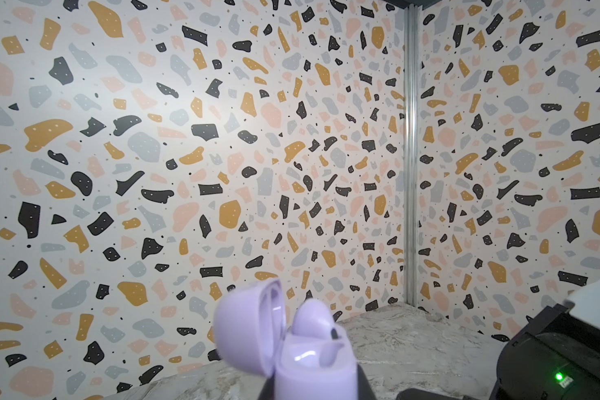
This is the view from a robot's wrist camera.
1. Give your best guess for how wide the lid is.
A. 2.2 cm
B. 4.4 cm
A. 2.2 cm
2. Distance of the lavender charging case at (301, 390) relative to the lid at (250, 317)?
2.2 cm.
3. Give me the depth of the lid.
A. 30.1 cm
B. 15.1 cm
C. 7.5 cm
C. 7.5 cm
